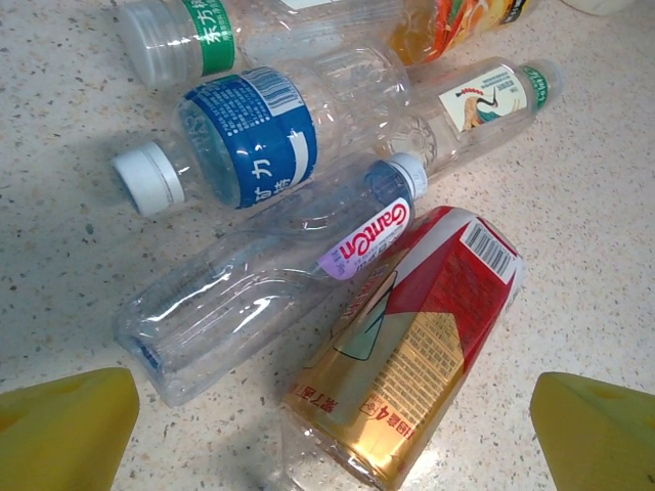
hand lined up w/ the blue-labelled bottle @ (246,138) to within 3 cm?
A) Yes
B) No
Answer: B
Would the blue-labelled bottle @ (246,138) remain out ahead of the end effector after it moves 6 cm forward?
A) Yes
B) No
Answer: A
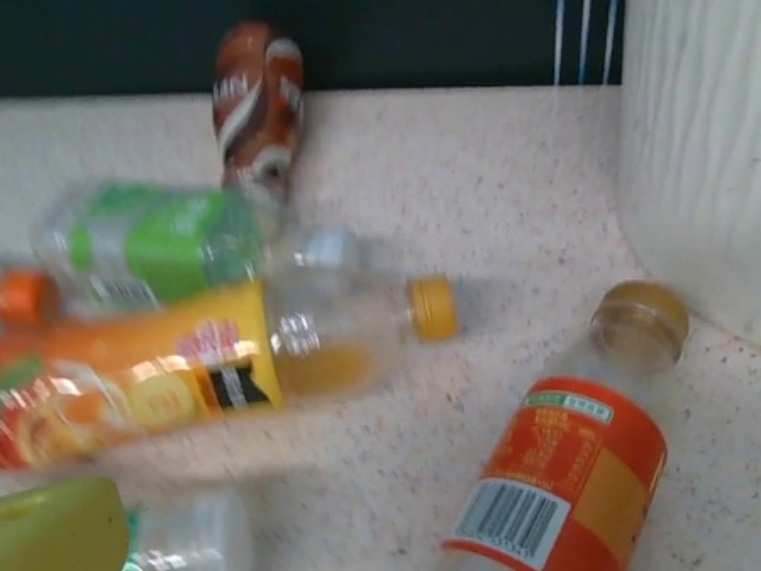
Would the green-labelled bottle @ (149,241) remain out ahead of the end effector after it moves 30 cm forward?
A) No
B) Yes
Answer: A
